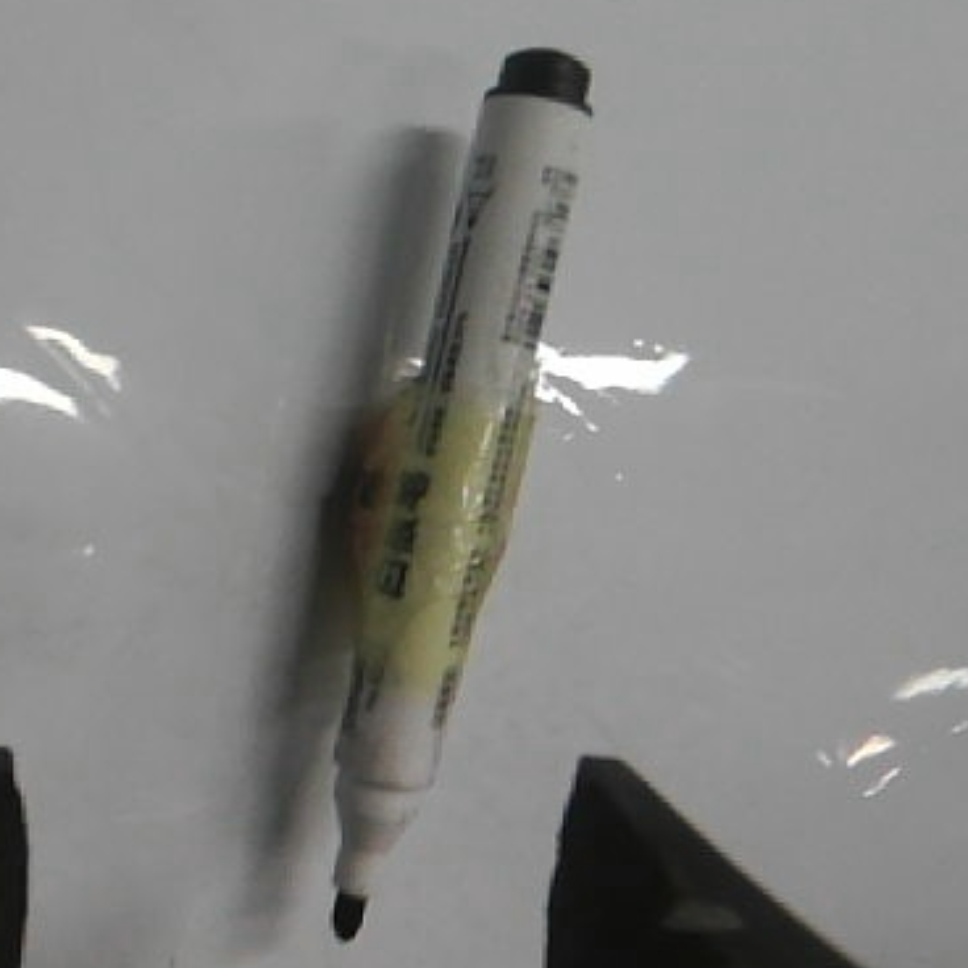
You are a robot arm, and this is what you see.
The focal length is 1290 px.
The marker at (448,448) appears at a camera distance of 18 cm.
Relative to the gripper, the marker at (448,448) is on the right.
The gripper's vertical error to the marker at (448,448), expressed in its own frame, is 1 cm up.
